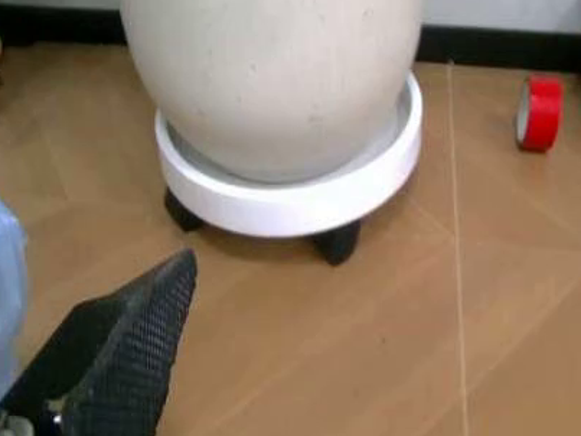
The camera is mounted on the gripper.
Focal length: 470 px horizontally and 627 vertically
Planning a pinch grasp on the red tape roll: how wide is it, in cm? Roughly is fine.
Just about 7 centimeters.
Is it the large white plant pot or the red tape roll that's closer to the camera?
The large white plant pot, I think.
